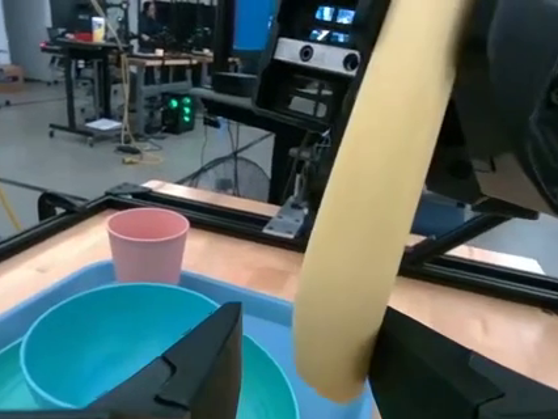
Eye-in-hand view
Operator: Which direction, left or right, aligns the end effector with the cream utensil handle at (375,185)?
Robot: right
